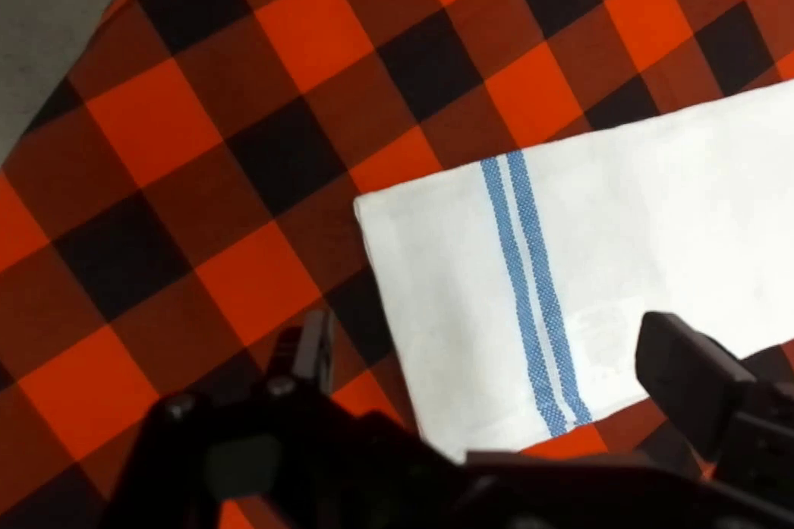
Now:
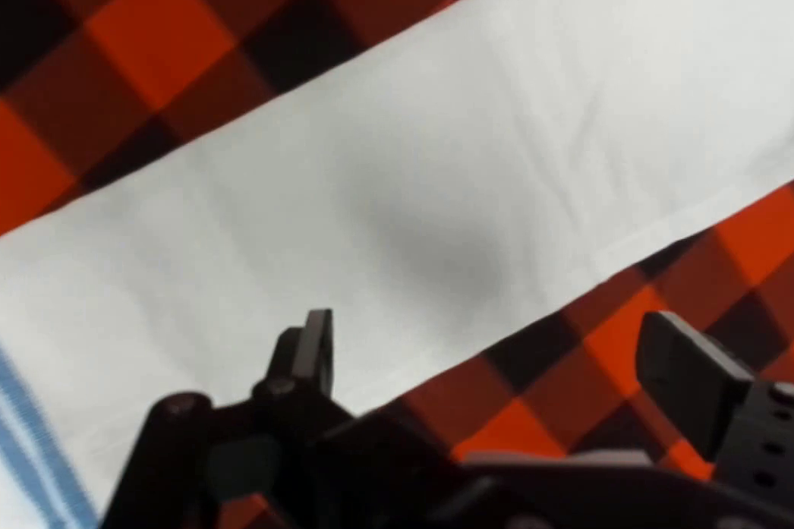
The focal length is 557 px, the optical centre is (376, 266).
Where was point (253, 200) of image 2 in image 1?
hidden
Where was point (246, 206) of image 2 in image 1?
hidden
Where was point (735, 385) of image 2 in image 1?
on the gripper
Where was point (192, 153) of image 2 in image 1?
hidden
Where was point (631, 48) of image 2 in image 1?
hidden
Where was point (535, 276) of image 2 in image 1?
hidden
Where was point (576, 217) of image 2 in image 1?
hidden
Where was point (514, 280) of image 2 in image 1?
hidden
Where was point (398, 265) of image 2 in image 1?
hidden
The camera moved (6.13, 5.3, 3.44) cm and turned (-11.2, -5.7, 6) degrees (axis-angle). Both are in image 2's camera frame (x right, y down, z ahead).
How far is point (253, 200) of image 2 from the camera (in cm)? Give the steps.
In image 1: hidden, so can't triangulate
Depth: about 23.3 cm
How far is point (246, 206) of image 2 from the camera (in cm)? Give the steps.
In image 1: hidden, so can't triangulate
Depth: about 23.3 cm
